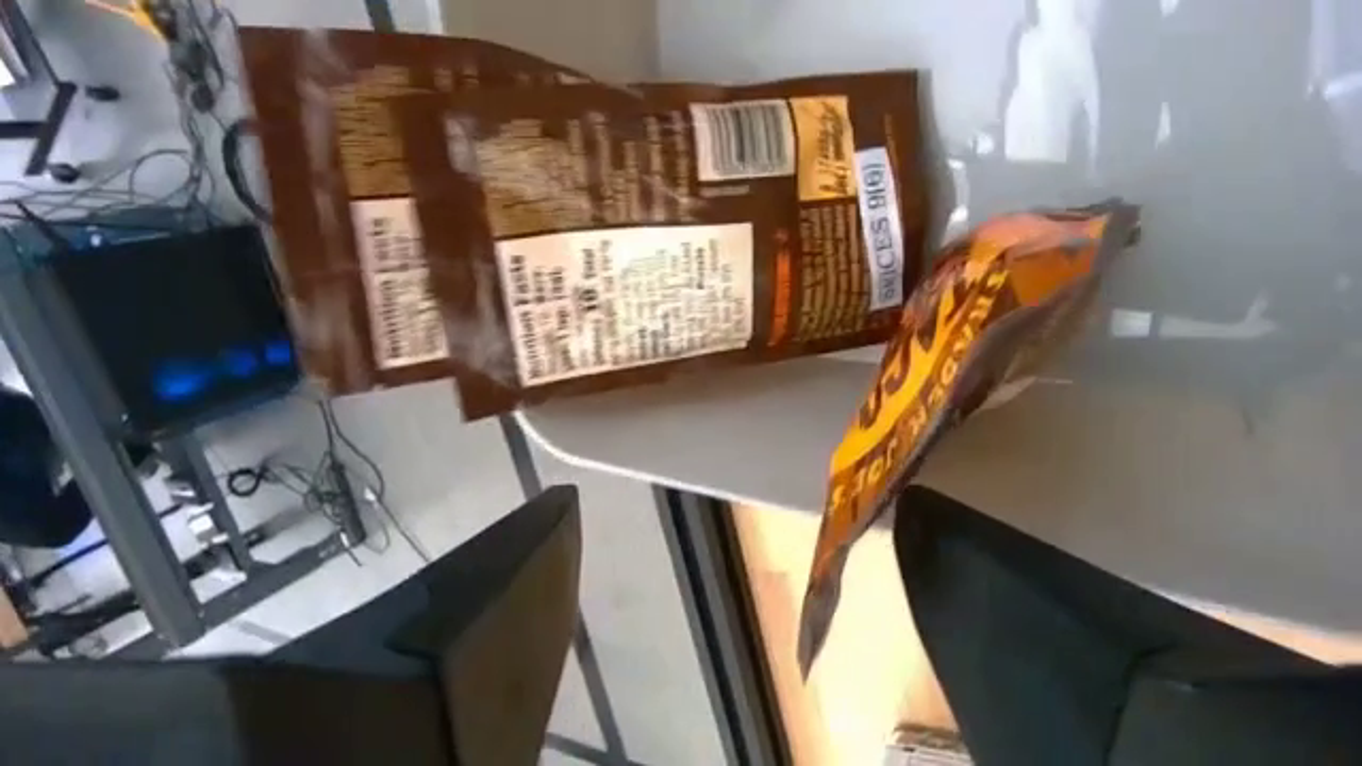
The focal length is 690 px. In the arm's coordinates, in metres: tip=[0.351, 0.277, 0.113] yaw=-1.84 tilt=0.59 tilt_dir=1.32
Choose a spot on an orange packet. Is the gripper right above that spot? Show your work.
Orange packet: at (937, 384)
Where the gripper would land: (937, 344)
Gap right in the picture ≈ 0.022 m
Gap up in the picture ≈ 0.021 m (measured in the arm's xy plane; from this camera angle, the point appears below the landing spot)
Picture right, in the arm's axes = (cos(yaw), sin(yaw)) = (cos(-1.84), sin(-1.84)) = (-0.266, -0.964)
Picture up, in the arm's axes = (-sin(yaw), cos(yaw)) = (0.964, -0.266)
Move = gap right × picture right + gap up × picture up = 0.022 × (-0.266, -0.964) + 0.021 × (0.964, -0.266) = (0.014, -0.027) m
New position = tip + move = (0.351, 0.277) + (0.014, -0.027) = (0.365, 0.250) m
Length of the move = √(0.014² + (-0.027)²) = 0.030 m
Lined up (within 0.02 m)? 0.030 ≥ 0.02, so no
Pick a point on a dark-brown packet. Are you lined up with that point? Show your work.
Dark-brown packet: at (620, 213)
Where the gripper would land: (937, 344)
Gap right in the picture ≈ -0.058 m
Gap up in the picture ≈ 0.039 m
Picture right, in the arm's axes = (cos(yaw), sin(yaw)) = (cos(-1.84), sin(-1.84)) = (-0.266, -0.964)
Picture up, in the arm's axes = (-sin(yaw), cos(yaw)) = (0.964, -0.266)
Move = gap right × picture right + gap up × picture up = -0.058 × (-0.266, -0.964) + 0.039 × (0.964, -0.266) = (0.053, 0.046) m
New position = tip + move = (0.351, 0.277) + (0.053, 0.046) = (0.404, 0.323) m
Length of the move = √(0.053² + 0.046²) = 0.070 m
Lined up (within 0.02 m)? 0.070 ≥ 0.02, so no
